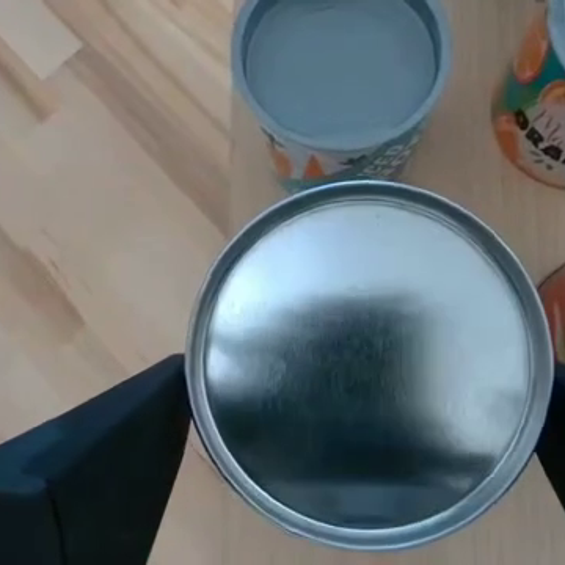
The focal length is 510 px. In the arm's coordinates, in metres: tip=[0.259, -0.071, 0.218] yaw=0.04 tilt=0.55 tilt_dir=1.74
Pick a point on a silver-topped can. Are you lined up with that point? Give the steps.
Silver-topped can: at (369, 350)
Going straight down, the gripper lands at: (364, 372)
Gap right in the picture ≈ 0.001 m
Gap up in the picture ≈ 0.004 m
Picture right, in the arm's axes = (cos(yaw), sin(yaw)) = (cos(0.04), sin(0.04)) = (0.999, 0.040)
Picture up, in the arm's axes = (-sin(yaw), cos(yaw)) = (-0.040, 0.999)
Move = gap right * picture right + gap up * picture up = 0.001 * (0.999, 0.040) + 0.004 * (-0.040, 0.999) = (0.001, 0.004) m
Target = tip + move = (0.259, -0.071) + (0.001, 0.004) = (0.260, -0.067) m
Distance to move = sqrt(0.001^2 + 0.004^2) = 0.004 m
Lined up (within 0.02 m)? 0.004 < 0.02, so yes
